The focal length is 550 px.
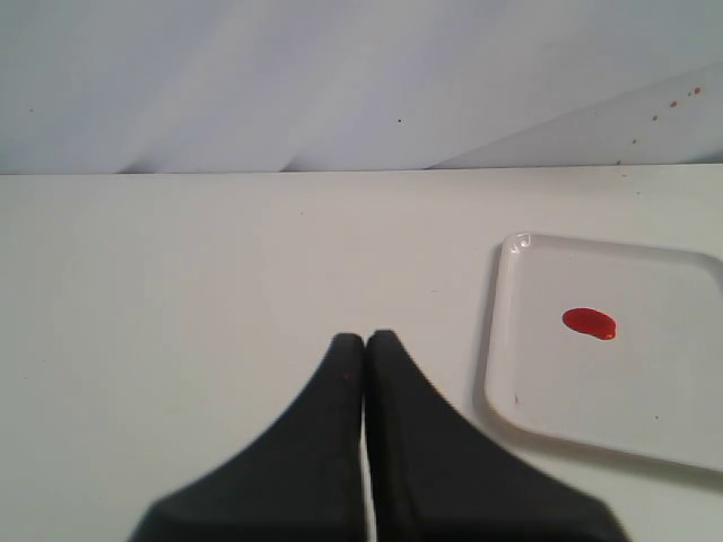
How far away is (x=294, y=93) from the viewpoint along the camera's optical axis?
658mm

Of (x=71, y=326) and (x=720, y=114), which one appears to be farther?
(x=720, y=114)

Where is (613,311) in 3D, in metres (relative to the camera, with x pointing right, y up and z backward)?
(0.207, -0.053, -0.456)

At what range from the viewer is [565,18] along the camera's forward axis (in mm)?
610

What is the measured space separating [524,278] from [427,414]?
0.437 metres

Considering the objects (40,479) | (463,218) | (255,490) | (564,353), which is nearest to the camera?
(255,490)

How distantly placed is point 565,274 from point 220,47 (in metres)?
0.437

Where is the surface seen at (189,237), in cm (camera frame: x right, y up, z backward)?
(-17.9, 0.9, -58.4)

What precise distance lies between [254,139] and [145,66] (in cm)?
14.6

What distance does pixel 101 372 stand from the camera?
409mm

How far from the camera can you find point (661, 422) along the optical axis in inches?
14.02

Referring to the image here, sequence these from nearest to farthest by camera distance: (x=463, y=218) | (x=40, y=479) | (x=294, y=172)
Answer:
1. (x=40, y=479)
2. (x=463, y=218)
3. (x=294, y=172)

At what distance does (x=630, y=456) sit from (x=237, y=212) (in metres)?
0.453

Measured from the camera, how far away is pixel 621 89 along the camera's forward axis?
2.168ft

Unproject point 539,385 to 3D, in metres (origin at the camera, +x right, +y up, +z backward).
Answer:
(0.124, -0.096, -0.386)

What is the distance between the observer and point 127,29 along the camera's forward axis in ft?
1.999

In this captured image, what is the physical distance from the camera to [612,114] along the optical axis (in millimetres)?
680

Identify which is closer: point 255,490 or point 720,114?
point 255,490

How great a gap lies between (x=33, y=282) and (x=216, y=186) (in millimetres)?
244

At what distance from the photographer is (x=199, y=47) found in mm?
623

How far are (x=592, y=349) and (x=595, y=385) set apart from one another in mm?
39

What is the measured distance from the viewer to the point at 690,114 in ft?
2.240
